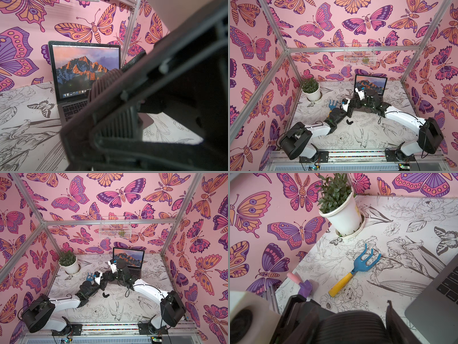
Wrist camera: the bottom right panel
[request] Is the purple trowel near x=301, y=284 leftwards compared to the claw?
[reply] yes
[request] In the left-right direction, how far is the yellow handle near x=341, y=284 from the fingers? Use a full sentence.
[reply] The arm's lateral step to align the jaws with the yellow handle near x=341, y=284 is 4 cm left.
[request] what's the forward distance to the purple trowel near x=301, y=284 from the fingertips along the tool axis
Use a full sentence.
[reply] In the pointing direction, the distance still to close between the jaws and the purple trowel near x=301, y=284 is 29 cm.
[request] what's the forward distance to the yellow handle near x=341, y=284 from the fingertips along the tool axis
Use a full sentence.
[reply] Counting only the direction the gripper points, the yellow handle near x=341, y=284 is ahead of the jaw tips by 22 cm.
